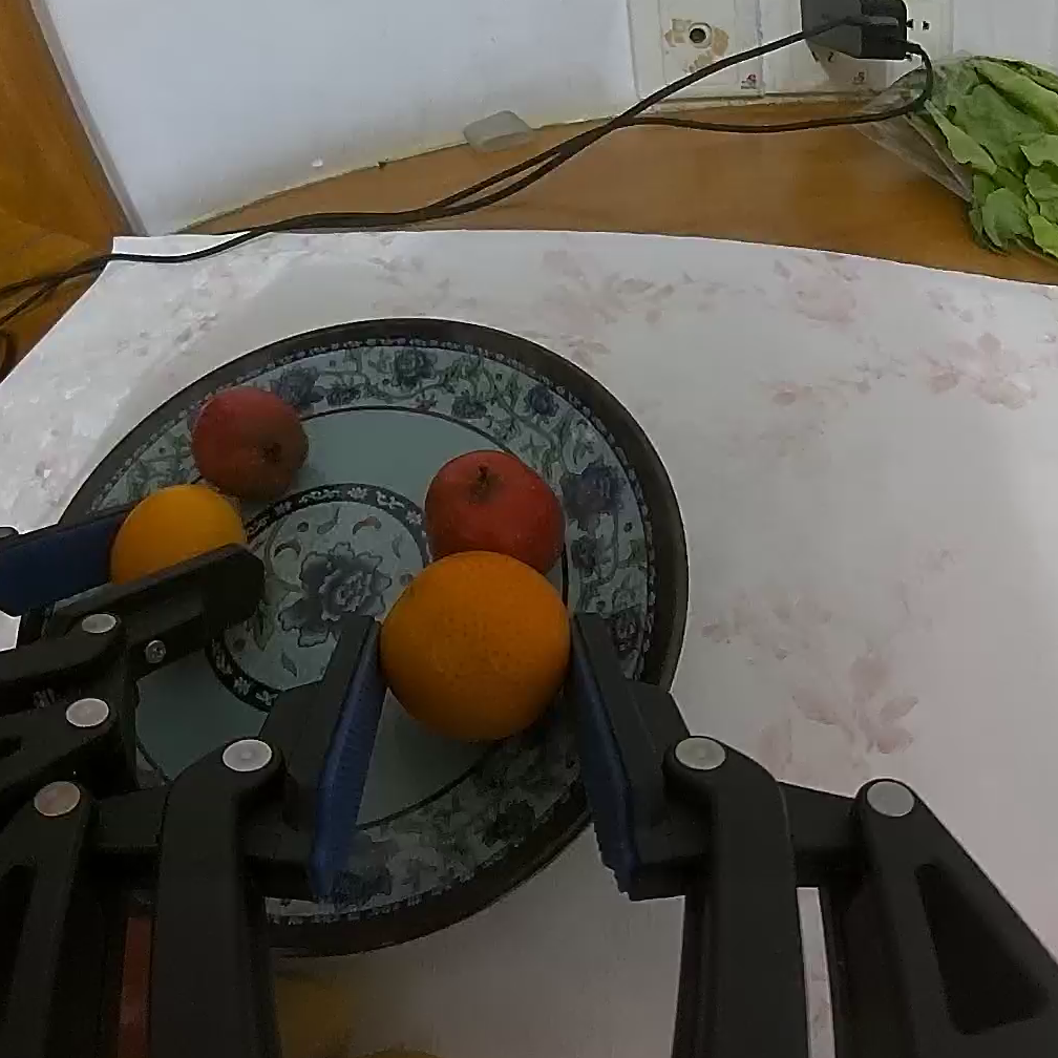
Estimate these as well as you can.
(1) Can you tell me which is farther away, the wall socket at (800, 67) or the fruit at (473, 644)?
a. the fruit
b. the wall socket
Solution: b
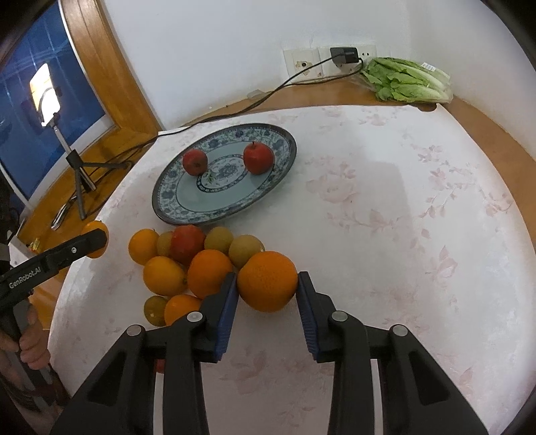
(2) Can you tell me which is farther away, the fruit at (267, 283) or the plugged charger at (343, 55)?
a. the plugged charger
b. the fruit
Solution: a
